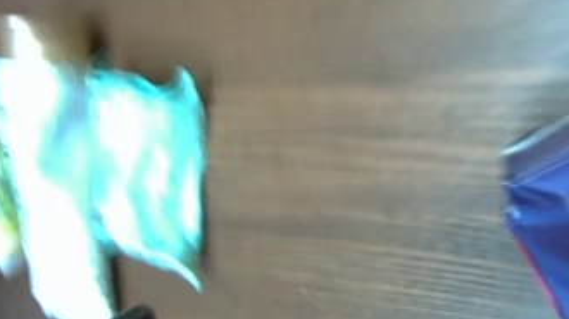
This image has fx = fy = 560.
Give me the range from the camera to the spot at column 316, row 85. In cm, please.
30.1 cm.
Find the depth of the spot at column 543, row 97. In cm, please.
23.7 cm.
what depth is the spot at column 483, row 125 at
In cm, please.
25.4 cm.
